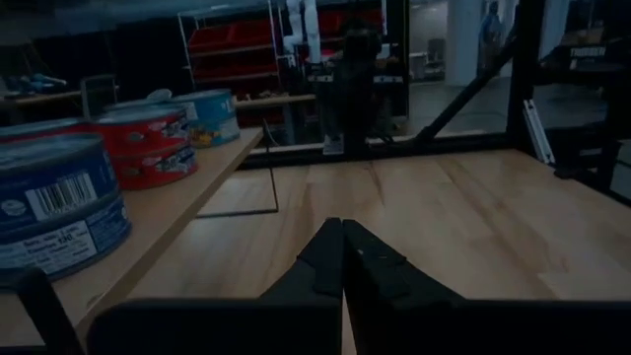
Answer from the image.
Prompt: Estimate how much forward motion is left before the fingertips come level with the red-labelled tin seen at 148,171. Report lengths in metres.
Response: 0.171 m

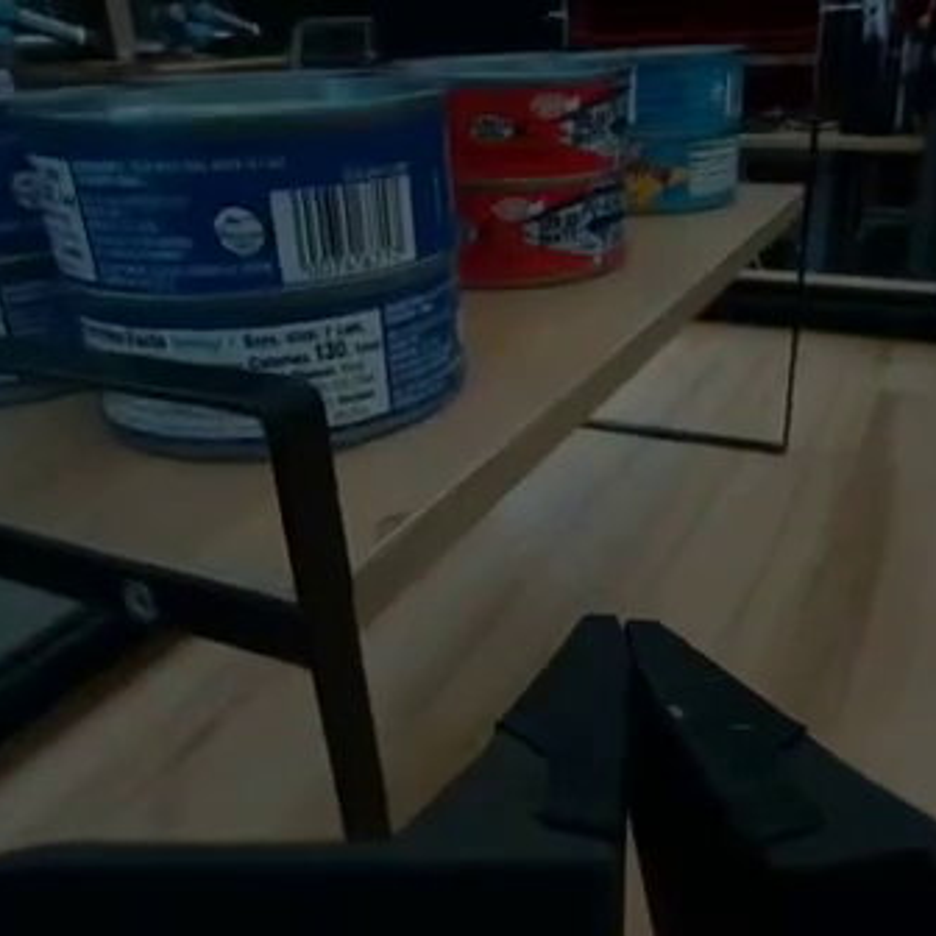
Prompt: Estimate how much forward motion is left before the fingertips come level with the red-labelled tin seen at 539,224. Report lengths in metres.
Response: 0.197 m

